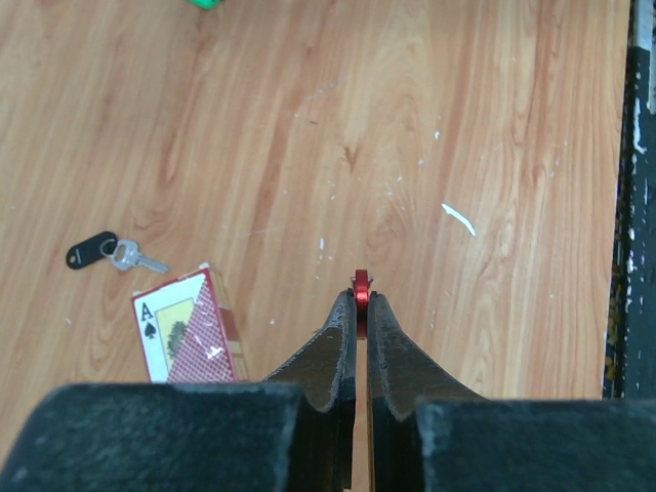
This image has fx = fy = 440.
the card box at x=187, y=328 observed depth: 33.3 cm.
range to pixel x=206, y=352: 32.5 cm.
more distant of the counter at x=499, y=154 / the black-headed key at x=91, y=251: The black-headed key.
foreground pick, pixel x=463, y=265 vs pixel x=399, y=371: Pixel x=399, y=371.
